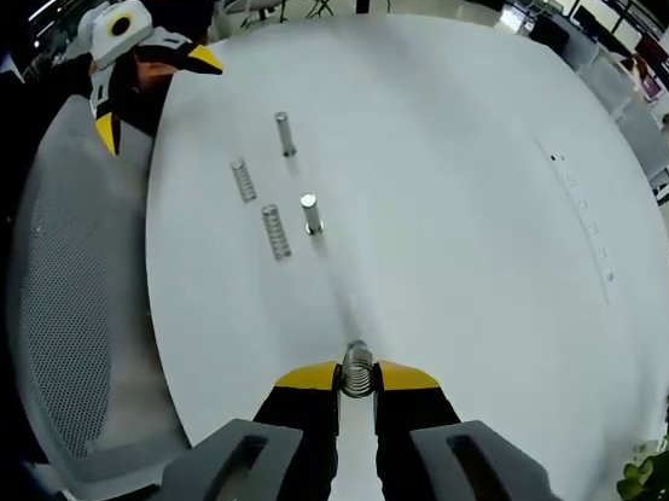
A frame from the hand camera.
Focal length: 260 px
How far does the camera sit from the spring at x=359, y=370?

approx. 4.5 inches

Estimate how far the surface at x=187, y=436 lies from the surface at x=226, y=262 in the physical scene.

approx. 7.6 inches

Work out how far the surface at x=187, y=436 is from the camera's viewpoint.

approx. 7.0 inches

